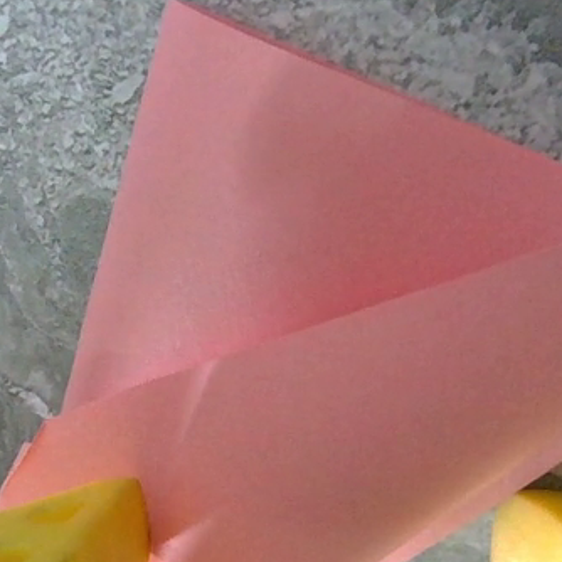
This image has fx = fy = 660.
Camera frame vertical offset sign from the gripper's centerline for the paper seen at column 347, row 360	Up.
depth reading for the paper seen at column 347, row 360	8.2 cm.
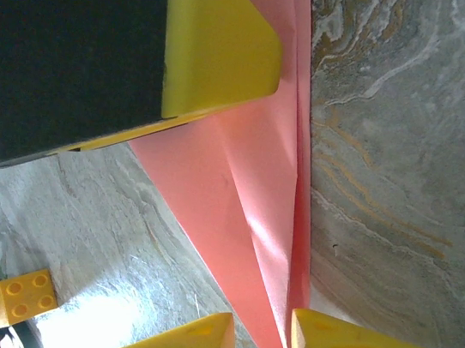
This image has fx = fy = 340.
depth reading for the orange block seen at column 19, row 297	23.6 cm.
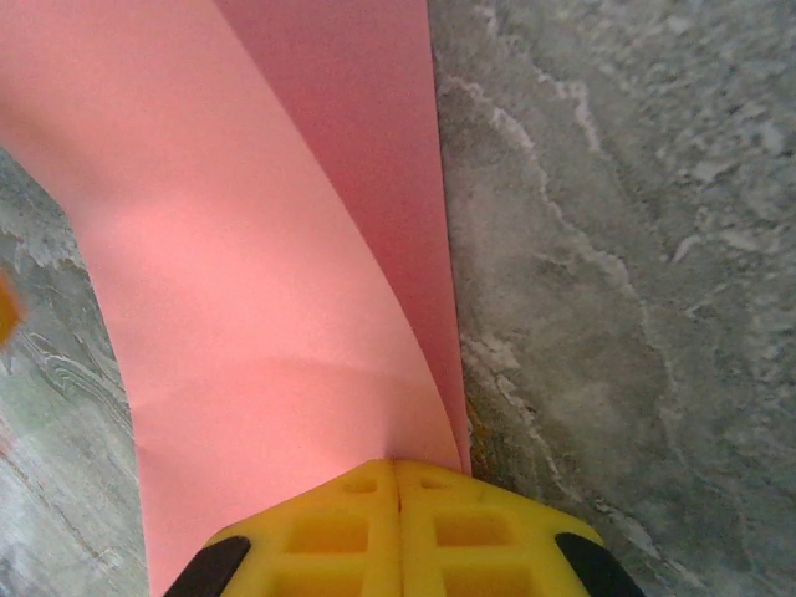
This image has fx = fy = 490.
depth reading for the sheet seen at column 263, row 286	8.8 cm.
